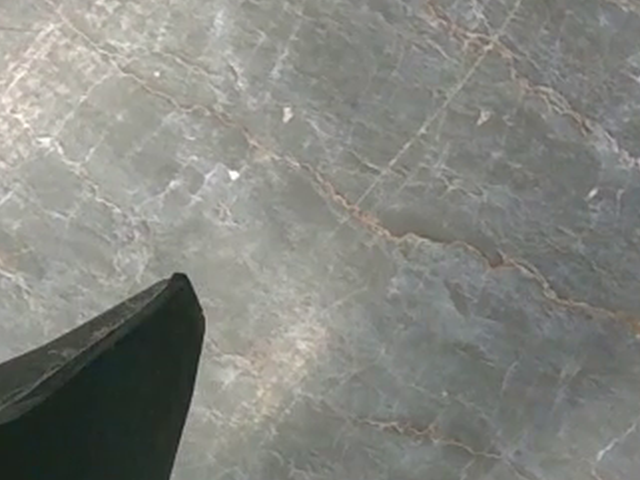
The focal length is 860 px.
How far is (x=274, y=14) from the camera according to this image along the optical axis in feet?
0.827

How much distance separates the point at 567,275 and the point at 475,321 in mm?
31

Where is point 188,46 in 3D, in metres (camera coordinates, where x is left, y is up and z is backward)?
(0.037, 0.057, -0.257)

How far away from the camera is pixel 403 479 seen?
0.270 metres

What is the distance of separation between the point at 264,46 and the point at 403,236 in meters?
0.069

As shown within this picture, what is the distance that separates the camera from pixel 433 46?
0.247 metres

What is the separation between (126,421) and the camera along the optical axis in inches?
4.79

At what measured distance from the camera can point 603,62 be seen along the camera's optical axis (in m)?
0.241

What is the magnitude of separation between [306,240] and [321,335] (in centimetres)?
3.0

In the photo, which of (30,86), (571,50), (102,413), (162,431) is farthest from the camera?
(30,86)

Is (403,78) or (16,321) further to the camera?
(16,321)

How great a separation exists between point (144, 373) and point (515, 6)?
0.164 metres

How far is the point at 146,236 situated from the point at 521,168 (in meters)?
0.114

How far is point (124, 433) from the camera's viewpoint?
121 millimetres

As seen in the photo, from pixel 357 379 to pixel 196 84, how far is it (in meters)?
0.101

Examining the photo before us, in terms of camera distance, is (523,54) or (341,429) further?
(341,429)

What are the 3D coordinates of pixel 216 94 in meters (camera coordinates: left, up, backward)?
(0.029, 0.043, -0.259)

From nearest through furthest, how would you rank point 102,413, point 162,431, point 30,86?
point 102,413
point 162,431
point 30,86

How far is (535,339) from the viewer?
0.844 feet

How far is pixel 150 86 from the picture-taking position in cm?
26.1

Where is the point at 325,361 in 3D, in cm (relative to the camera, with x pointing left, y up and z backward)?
(-0.3, -3.7, -26.7)

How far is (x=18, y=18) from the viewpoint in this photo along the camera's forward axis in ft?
0.863

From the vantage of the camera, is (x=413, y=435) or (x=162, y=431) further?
(x=413, y=435)
